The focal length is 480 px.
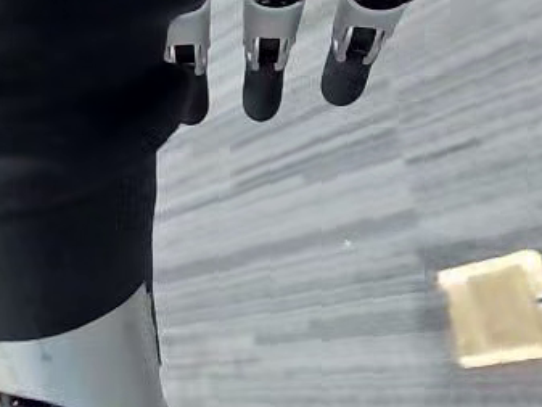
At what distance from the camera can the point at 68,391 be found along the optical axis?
65 mm

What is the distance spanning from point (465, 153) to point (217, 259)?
387 millimetres

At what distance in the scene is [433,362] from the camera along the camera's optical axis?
0.561 meters

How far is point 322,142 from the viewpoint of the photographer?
0.722m

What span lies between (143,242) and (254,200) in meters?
0.702

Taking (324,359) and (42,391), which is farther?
(324,359)

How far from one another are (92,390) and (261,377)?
2.142 feet

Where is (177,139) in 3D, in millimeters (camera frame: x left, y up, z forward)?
(177, 121, 903)

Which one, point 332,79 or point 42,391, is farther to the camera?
point 332,79

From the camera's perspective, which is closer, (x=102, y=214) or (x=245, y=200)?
(x=102, y=214)

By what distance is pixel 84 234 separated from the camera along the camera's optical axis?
0.053m

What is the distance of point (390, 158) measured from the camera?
2.143 ft

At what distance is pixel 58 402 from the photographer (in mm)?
67

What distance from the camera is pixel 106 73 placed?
0.052 metres

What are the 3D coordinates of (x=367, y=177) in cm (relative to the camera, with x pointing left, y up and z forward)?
(-12.5, 3.3, 66.5)

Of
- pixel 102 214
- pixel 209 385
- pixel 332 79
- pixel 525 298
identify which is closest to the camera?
pixel 102 214

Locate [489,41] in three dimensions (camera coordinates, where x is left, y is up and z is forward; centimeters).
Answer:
(-25.5, 19.1, 62.1)

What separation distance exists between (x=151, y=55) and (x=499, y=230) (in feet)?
1.857

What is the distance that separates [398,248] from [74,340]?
0.587m

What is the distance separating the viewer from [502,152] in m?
0.581

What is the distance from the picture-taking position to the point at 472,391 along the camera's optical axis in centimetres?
53.3

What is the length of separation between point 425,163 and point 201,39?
0.521 metres

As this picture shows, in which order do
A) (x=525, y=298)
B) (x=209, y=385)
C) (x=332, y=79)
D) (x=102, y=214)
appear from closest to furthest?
(x=102, y=214) → (x=332, y=79) → (x=525, y=298) → (x=209, y=385)
